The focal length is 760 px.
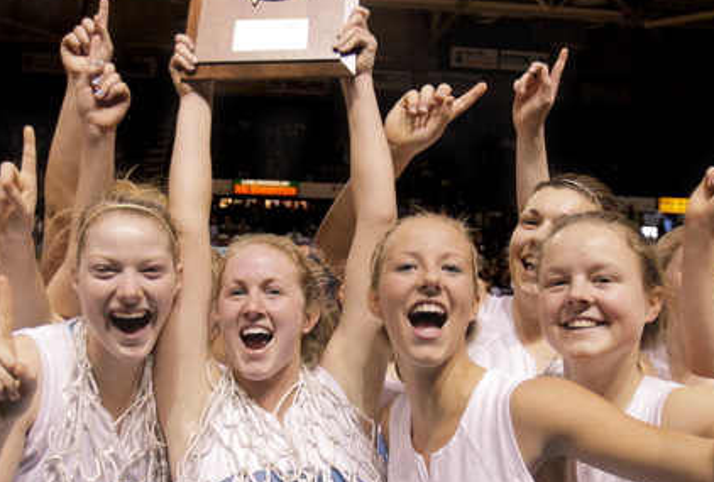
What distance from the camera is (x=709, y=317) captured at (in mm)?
2108

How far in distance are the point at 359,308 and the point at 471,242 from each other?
1.20ft

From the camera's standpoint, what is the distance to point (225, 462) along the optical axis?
188 cm

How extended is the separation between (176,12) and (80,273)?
49.0ft

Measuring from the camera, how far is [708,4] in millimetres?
14002

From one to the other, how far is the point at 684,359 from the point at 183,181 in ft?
5.36

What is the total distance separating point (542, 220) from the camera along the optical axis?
2.61 metres

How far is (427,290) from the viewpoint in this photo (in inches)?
73.4

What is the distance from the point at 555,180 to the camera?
273 cm

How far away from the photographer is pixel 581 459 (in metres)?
1.60

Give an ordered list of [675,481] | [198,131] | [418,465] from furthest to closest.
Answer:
[198,131] > [418,465] > [675,481]

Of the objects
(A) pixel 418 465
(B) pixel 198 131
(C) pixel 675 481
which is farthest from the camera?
(B) pixel 198 131

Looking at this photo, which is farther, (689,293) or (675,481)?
(689,293)

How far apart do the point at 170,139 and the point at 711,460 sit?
16717 millimetres

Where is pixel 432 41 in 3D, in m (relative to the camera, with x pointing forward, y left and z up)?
(16.22, -1.49, 4.06)

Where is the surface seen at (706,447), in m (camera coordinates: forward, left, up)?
(1.44, -0.63, -0.38)

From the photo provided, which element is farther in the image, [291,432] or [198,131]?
[198,131]

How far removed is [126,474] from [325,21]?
140 centimetres

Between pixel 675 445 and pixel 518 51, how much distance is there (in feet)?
51.7

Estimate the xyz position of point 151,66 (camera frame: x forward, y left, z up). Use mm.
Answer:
(16051, 4363, 3671)

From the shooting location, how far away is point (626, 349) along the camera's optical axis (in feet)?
5.95

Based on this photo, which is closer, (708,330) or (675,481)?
(675,481)

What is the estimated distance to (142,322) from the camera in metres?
1.92
